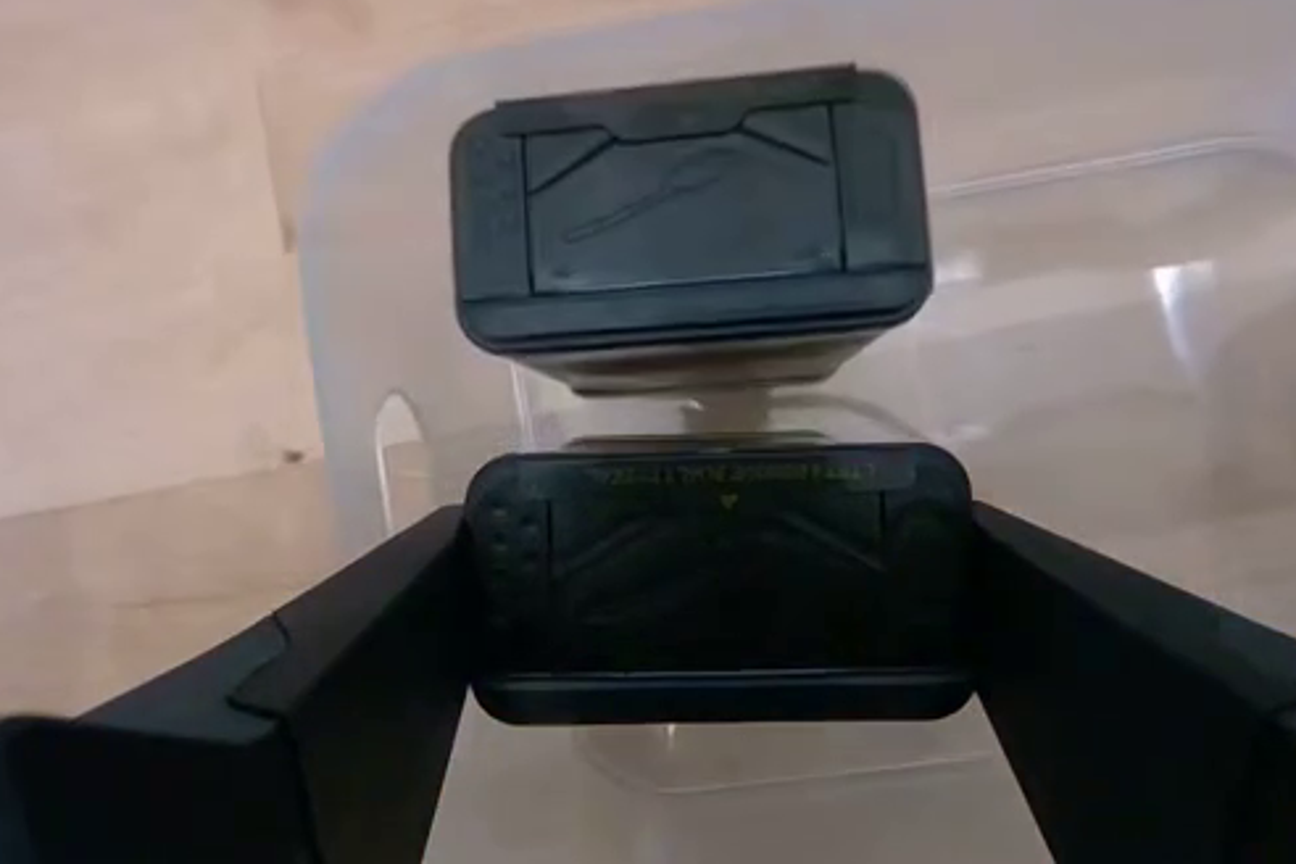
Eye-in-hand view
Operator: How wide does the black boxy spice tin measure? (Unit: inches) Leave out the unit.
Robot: 1.2
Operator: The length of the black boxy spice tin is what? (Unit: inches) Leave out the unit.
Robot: 2.1
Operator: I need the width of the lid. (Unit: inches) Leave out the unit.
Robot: 1.1
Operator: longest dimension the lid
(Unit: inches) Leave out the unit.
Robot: 2.1
